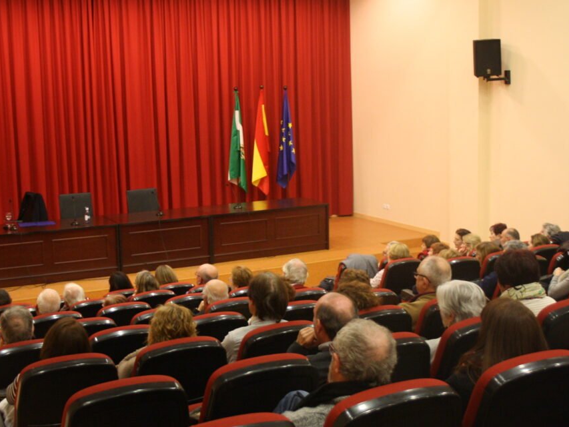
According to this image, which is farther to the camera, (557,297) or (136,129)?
(136,129)

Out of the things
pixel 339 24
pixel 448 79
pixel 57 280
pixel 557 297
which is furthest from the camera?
pixel 339 24

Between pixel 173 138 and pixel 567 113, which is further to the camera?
pixel 173 138

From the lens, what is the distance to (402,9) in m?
10.8

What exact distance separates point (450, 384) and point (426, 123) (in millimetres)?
8220

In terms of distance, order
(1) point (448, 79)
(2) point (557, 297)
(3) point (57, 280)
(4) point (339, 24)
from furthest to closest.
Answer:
1. (4) point (339, 24)
2. (1) point (448, 79)
3. (3) point (57, 280)
4. (2) point (557, 297)

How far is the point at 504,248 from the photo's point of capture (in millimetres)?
5802

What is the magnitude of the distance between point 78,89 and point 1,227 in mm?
2800

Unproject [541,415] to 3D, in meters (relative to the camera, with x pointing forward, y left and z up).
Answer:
(2.36, -0.77, -0.61)

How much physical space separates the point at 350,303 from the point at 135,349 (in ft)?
3.81

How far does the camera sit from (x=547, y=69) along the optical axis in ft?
28.0

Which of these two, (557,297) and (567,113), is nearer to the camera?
(557,297)

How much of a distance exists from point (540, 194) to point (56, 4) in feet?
21.4

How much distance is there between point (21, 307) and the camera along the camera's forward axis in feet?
12.5

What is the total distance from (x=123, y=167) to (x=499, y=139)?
5.03m

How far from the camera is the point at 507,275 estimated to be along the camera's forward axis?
3846mm

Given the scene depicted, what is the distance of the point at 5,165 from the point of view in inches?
398

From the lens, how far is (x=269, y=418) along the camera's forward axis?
1996 mm

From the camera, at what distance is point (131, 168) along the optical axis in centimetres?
1084

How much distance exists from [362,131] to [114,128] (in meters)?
3.79

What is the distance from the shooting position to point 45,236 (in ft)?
26.6

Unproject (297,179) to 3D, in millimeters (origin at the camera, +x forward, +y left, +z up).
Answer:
(12033, -204, 530)

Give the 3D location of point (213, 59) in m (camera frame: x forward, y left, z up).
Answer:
(11.18, 1.03, 2.22)
